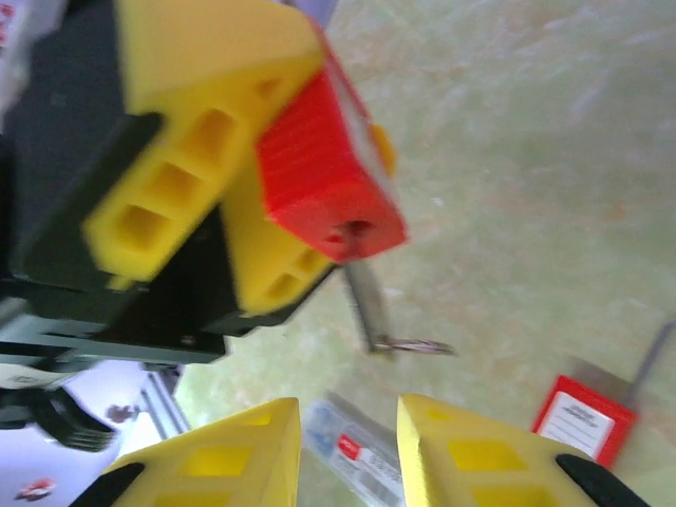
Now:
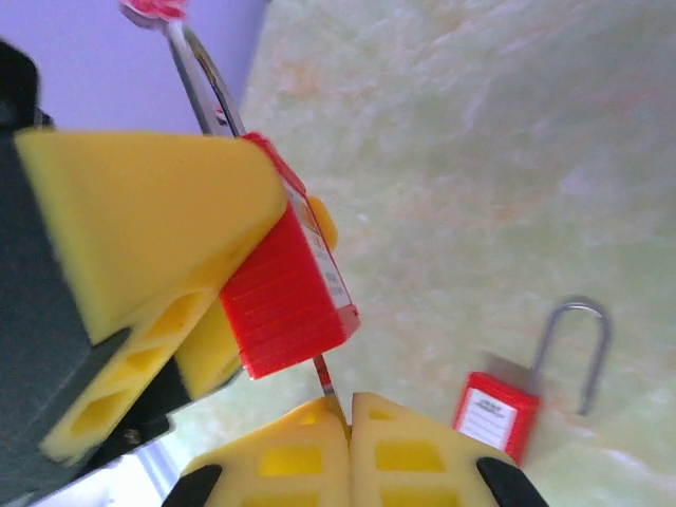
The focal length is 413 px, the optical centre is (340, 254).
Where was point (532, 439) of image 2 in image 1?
[623, 456]
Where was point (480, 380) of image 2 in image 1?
[568, 385]
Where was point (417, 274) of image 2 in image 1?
[498, 266]
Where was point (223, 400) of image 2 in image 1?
[254, 372]
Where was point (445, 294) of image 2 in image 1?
[529, 290]
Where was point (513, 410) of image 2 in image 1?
[609, 421]
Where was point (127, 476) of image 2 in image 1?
[137, 434]
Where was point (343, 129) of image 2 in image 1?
[424, 108]
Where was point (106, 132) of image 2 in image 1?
moved
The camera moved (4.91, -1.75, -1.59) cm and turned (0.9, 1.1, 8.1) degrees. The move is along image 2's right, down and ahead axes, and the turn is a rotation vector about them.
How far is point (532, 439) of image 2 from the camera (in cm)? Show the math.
In image 1: (623, 456)
Lens distortion: small
Corrected for the turn = (623, 456) rotated by (-0.9, -1.1, -8.1) degrees = (639, 420)
Disparity in x = 639 - 532 = 107 px
Pixels from centre = 639 - 340 = 299 px
Depth = (focal length * move right - pixels from centre * move ahead) / disparity = (413 * 4.91 - 299 * (-1.59)) / 107 = (2027.83 - (-475.41)) / 107 = 2503.24 / 107 = 23.4 cm
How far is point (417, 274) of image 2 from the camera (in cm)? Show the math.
In image 1: (498, 266)
Lens distortion: small
Corrected for the turn = (498, 266) rotated by (-0.9, -1.1, -8.1) degrees = (490, 251)
Disparity in x = 490 - 417 = 73 px
Pixels from centre = 490 - 340 = 150 px
Depth = (focal length * move right - pixels from centre * move ahead) / disparity = (413 * 4.91 - 150 * (-1.59)) / 73 = (2027.83 - (-238.5)) / 73 = 2266.33 / 73 = 31.0 cm
